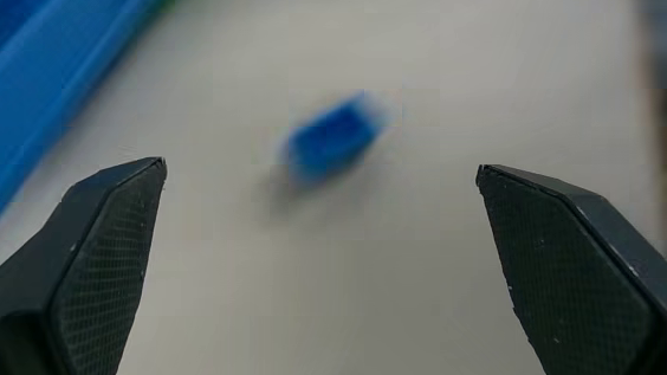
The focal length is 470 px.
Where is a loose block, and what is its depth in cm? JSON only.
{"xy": [334, 135], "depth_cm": 16.4}
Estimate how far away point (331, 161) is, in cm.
16.0
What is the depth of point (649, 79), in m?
0.166
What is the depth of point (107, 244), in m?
0.069
